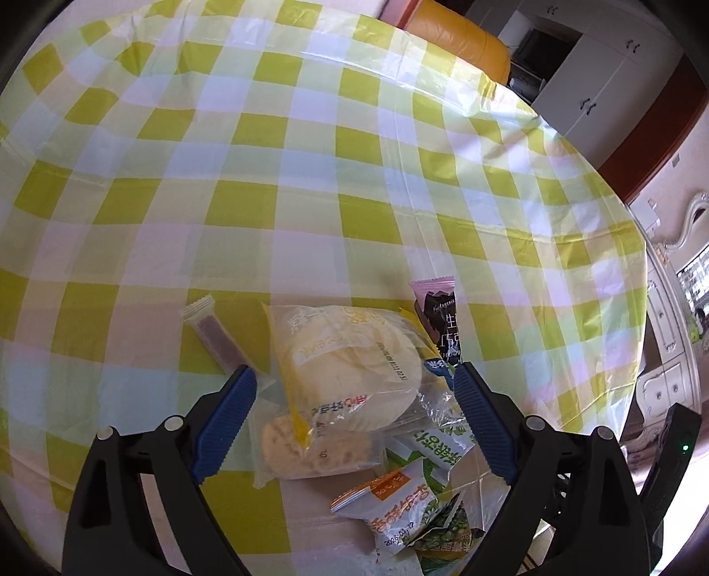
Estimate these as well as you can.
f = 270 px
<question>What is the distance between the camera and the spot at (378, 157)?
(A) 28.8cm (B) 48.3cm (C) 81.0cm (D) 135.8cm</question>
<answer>A</answer>
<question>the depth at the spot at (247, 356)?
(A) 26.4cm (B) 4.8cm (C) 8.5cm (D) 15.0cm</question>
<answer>D</answer>
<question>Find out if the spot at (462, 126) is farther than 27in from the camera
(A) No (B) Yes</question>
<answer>A</answer>
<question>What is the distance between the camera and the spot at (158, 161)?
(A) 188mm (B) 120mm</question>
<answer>A</answer>
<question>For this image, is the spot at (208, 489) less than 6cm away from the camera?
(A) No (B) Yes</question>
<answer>A</answer>
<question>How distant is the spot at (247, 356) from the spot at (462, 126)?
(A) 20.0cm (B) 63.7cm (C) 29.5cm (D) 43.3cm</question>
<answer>D</answer>
